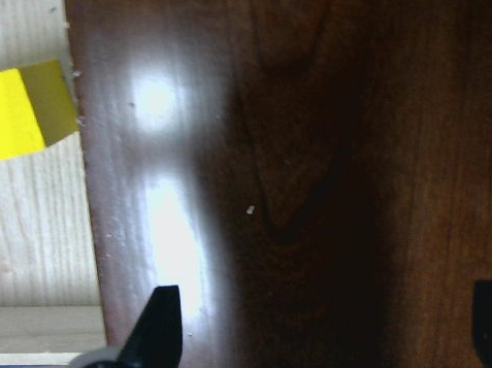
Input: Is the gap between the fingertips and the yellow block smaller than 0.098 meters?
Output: no
